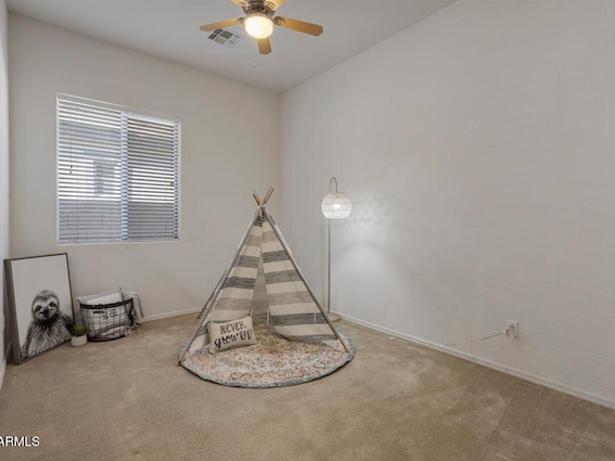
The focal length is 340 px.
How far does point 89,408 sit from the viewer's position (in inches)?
78.4

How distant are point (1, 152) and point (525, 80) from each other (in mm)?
3756

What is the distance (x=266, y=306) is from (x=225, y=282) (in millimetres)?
562

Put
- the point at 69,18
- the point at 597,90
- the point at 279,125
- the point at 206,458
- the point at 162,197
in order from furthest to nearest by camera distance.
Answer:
the point at 279,125, the point at 162,197, the point at 69,18, the point at 597,90, the point at 206,458

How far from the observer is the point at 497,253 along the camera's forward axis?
2.54 m

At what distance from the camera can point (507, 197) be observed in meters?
2.49

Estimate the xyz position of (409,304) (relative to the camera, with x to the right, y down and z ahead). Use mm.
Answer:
(936, 677, 3131)

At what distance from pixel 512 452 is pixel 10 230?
393 centimetres

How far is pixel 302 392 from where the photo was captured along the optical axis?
2.19 metres

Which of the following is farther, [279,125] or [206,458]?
[279,125]

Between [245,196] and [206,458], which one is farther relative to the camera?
[245,196]

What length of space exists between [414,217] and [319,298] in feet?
5.47

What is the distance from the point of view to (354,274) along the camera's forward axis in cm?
371

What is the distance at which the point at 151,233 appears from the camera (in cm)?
379

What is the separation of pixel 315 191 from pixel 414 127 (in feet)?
4.92

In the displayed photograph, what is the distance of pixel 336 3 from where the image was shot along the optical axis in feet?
9.12

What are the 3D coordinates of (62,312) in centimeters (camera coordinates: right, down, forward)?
(-216, 73, 301)

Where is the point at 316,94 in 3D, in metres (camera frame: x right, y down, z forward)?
(0.11, -1.66, 4.19)

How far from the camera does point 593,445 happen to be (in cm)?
170

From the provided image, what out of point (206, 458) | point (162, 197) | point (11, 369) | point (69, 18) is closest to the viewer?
point (206, 458)

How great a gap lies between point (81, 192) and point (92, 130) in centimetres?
63

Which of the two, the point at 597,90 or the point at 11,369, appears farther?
the point at 11,369

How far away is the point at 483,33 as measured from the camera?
262 centimetres
